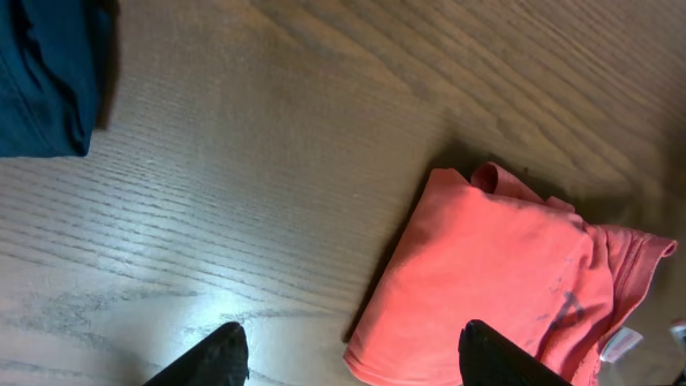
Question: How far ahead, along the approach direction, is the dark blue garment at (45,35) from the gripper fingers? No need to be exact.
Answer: 12 cm

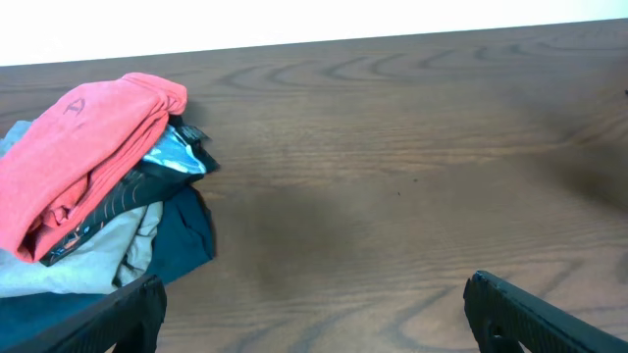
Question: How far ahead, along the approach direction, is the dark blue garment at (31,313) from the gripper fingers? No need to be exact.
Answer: 17 cm

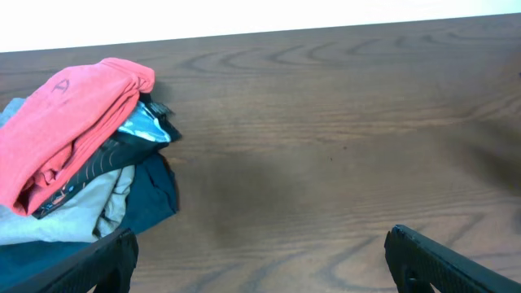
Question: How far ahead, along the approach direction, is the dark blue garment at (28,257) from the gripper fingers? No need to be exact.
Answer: 17 cm

